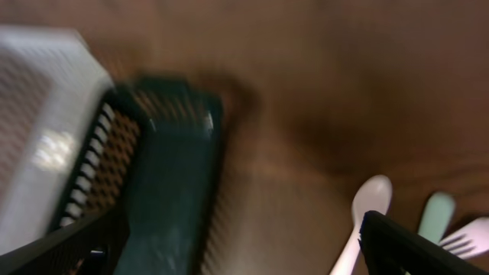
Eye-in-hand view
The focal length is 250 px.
| gripper advance needed to reach the white plastic spoon at (374, 193) | 13.6 centimeters |
| side shift to align with the white plastic spoon at (374, 193) | right by 13.6 centimeters |
